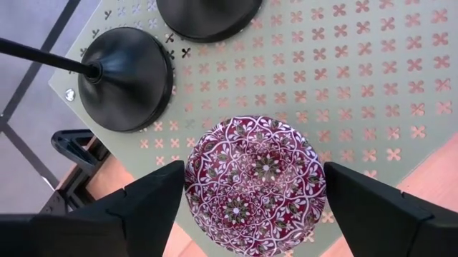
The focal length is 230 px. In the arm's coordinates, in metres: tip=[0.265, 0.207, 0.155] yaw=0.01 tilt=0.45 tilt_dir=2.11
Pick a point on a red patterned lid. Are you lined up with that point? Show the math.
Red patterned lid: pixel (255, 184)
Where the gripper would land: (252, 171)
Offset right in the image ≈ 0.004 m
Offset up in the image ≈ -0.003 m
Image right, in the arm's axes = (cos(yaw), sin(yaw)) = (cos(0.01), sin(0.01)) = (1.000, 0.010)
Image up, in the arm's axes = (-sin(yaw), cos(yaw)) = (-0.010, 1.000)
Move = offset right × image right + offset up × image up = 0.004 × (1.000, 0.010) + (-0.003) × (-0.010, 1.000) = (0.004, -0.003) m
New position = tip + move = (0.265, 0.207) + (0.004, -0.003) = (0.269, 0.204) m
Distance to move = √(0.004² + (-0.003)²) = 0.005 m
Lined up (within 0.02 m)? 0.005 < 0.02, so yes
